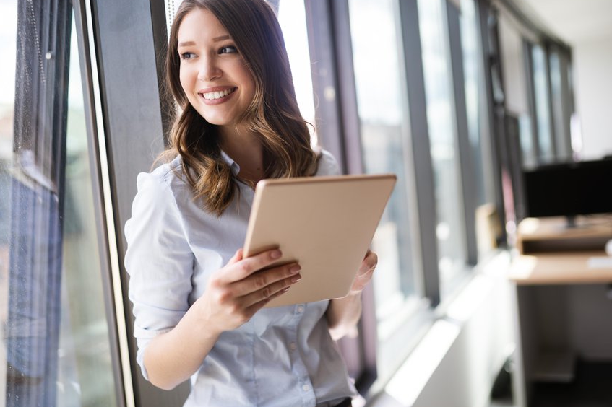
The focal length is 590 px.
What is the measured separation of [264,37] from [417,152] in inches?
99.5

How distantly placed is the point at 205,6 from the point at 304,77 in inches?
30.7

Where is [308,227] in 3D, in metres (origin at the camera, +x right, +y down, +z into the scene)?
(0.00, 0.04, 0.90)

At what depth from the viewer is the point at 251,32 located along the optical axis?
1114 millimetres

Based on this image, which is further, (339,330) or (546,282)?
(546,282)

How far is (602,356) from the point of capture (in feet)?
13.5

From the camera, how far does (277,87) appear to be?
1.17 meters

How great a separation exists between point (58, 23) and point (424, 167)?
8.68ft

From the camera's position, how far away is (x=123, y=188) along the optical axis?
4.19 feet

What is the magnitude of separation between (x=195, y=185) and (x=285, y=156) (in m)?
0.22

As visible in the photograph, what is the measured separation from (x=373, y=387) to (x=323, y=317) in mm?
1303

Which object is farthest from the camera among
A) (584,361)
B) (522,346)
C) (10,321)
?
(584,361)

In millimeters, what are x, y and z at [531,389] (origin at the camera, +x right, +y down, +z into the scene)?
(1391, 1148, 3611)

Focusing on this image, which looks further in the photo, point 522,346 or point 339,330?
point 522,346

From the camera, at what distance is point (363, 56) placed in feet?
10.3

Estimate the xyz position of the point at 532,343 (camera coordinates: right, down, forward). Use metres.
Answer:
(1.52, 0.94, 3.92)

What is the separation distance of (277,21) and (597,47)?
10646 mm

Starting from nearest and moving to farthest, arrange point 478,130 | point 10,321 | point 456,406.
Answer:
point 10,321, point 456,406, point 478,130

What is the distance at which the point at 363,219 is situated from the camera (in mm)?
958

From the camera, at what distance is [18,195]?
1114 mm

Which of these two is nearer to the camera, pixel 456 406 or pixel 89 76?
pixel 89 76

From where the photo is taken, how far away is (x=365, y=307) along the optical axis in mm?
2508

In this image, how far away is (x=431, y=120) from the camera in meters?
4.18
